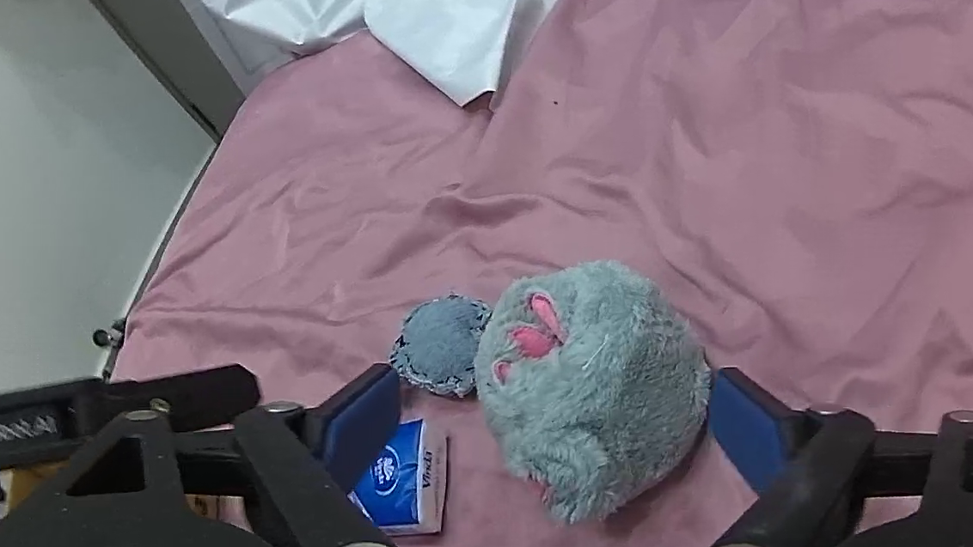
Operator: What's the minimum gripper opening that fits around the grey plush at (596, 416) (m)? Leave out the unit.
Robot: 0.079
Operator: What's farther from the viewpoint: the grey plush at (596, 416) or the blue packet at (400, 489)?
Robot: blue packet
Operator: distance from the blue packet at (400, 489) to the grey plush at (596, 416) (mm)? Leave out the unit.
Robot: 113
